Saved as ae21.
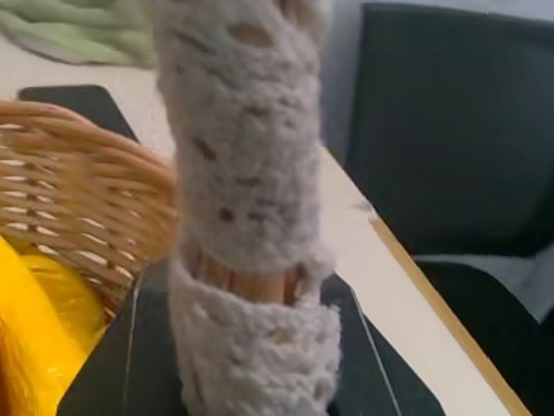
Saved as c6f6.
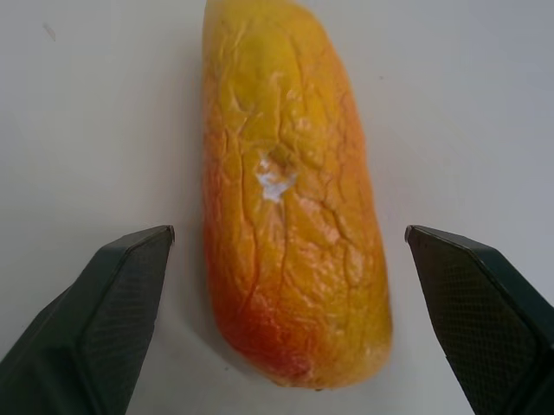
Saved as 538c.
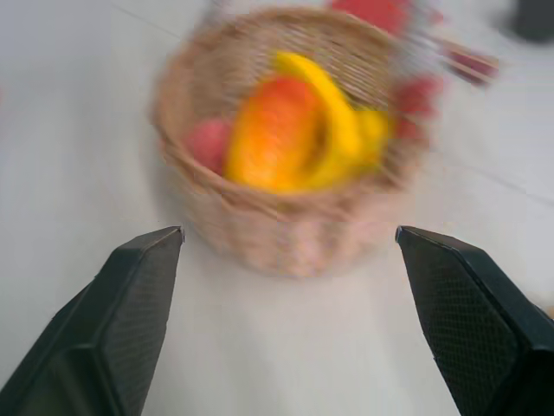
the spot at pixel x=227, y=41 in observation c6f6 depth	9 cm
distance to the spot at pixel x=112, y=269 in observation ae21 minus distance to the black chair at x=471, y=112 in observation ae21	-67 cm
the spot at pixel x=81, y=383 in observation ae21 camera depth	6 cm
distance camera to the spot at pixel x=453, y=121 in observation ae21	89 cm
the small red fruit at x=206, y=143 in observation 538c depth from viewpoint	25 cm
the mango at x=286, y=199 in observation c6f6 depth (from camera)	7 cm
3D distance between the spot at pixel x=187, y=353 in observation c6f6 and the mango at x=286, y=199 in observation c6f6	5 cm
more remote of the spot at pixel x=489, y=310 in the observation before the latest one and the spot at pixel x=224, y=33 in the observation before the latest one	The spot at pixel x=224, y=33 in the observation before the latest one
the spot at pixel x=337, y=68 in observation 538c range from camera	33 cm
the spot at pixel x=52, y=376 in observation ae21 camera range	15 cm
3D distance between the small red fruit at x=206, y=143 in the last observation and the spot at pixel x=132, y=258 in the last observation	19 cm
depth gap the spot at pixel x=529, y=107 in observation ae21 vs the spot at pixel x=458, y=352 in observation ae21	57 cm
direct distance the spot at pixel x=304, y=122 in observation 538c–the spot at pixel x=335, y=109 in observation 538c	3 cm
